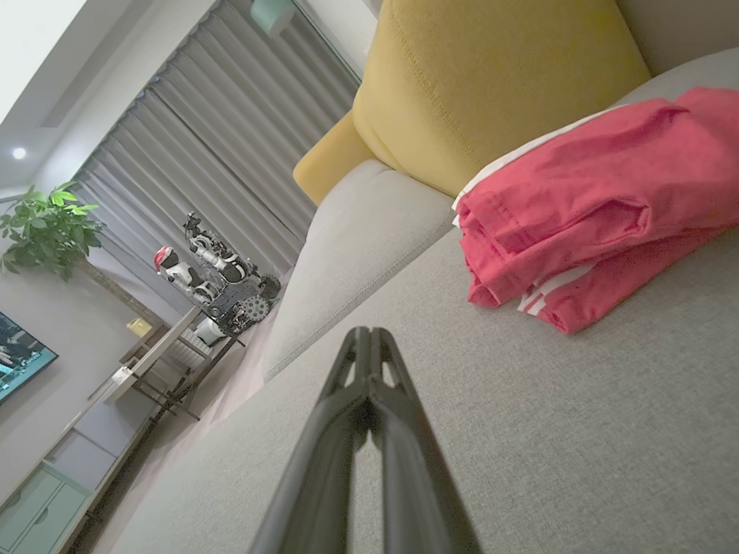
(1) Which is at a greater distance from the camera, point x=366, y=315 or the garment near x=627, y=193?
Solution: It's point x=366, y=315.
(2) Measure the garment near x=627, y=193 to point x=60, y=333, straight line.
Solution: About 141.9 inches.
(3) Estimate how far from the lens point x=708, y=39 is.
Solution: Maybe 19.3 inches.
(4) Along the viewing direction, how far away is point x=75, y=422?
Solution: Point x=75, y=422 sits about 82.9 inches away.
